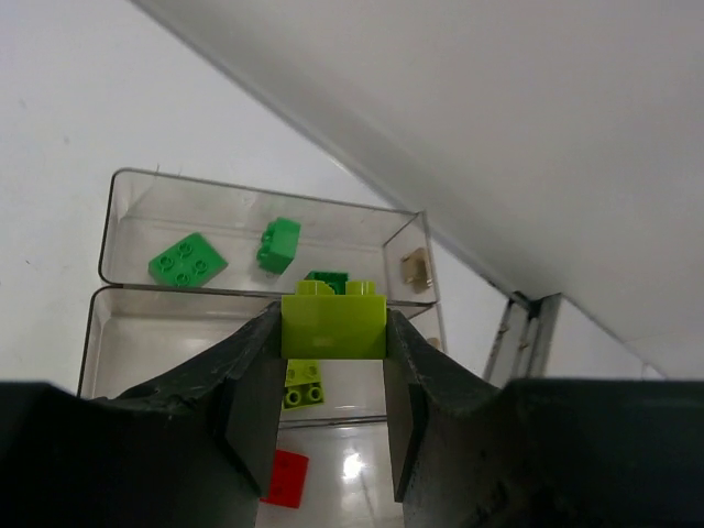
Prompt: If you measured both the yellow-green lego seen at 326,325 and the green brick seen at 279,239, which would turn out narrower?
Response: yellow-green lego

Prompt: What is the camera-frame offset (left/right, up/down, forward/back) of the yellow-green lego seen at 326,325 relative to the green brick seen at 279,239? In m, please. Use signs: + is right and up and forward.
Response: [0.046, -0.039, -0.196]

